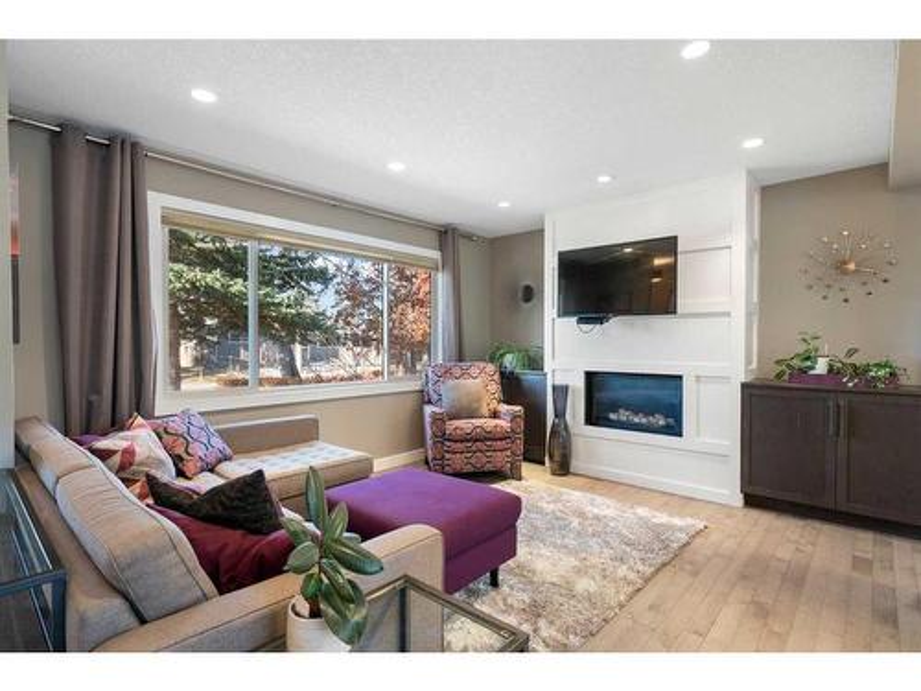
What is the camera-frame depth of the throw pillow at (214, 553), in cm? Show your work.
Edges: (150, 508), (286, 534)
True size parallel to the image plane ≈ 35.6 cm
Size in pixels = √((286 - 150)² + (534 - 508)²) = 138 px
Focal length ≈ 470 px
Distance from the camera = focal length × true size / size in pixels = 470 × 35.6 / 138 = 121.2 cm
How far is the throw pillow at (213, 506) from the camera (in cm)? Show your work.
Edges: (154, 503), (275, 497)
True size parallel to the image plane ≈ 34.2 cm
Size in pixels = √((275 - 154)² + (503 - 497)²) = 121 px
Distance from the camera = focal length × true size / size in pixels = 470 × 34.2 / 121 = 132.8 cm
